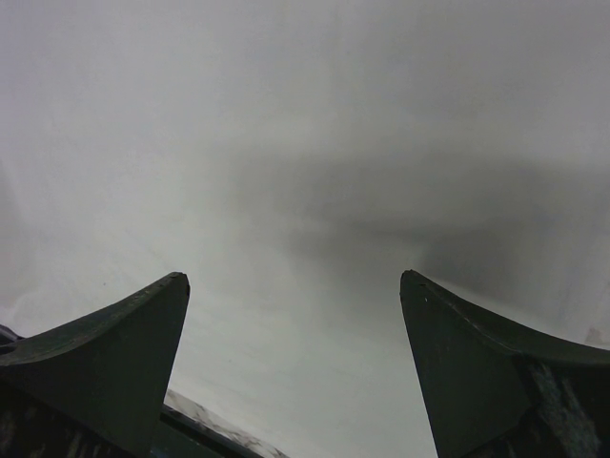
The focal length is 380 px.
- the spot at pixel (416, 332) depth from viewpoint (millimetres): 128
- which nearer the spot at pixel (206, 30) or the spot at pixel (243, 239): spot at pixel (206, 30)
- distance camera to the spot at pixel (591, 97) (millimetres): 109
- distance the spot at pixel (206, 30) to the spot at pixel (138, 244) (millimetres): 156
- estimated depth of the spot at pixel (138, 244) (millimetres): 260
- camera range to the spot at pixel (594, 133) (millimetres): 112
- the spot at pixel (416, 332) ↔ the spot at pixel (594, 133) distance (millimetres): 83
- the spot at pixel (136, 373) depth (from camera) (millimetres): 104
